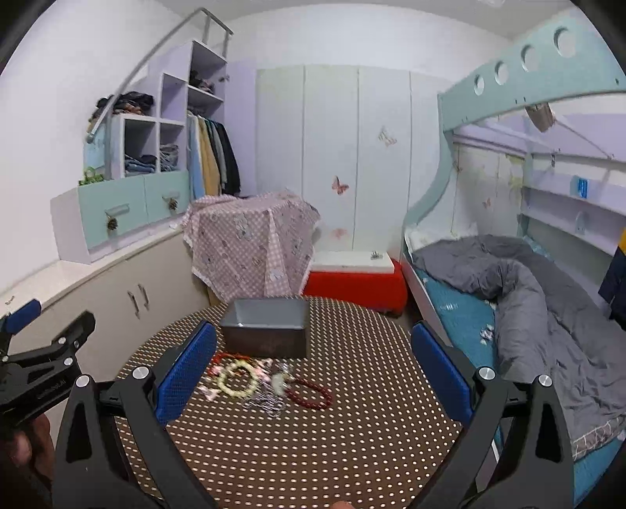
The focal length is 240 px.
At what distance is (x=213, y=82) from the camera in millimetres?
1410

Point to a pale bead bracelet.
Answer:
(238, 379)

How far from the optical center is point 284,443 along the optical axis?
0.228 m

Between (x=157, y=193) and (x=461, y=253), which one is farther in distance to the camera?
(x=461, y=253)

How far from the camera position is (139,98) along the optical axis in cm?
73.8

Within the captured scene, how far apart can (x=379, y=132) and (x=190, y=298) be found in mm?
1623

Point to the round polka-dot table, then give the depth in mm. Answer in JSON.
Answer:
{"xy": [333, 450], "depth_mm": 219}

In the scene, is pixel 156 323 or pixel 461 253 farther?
pixel 461 253

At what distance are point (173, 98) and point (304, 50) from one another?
1042 mm

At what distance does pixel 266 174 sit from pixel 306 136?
1.347 ft

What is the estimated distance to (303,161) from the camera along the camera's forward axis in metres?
1.671

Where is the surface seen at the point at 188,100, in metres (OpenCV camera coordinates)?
(-0.833, -1.043, 1.228)

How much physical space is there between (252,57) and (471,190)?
6.627 feet

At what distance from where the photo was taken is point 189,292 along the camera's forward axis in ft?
3.753

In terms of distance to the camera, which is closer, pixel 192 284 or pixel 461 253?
pixel 192 284

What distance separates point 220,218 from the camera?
1.122 metres

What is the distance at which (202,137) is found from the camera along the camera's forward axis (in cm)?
121.6

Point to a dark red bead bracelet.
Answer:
[309, 394]

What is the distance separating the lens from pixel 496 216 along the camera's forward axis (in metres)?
1.554

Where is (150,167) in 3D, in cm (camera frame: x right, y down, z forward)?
(-77.3, -42.2, 91.5)
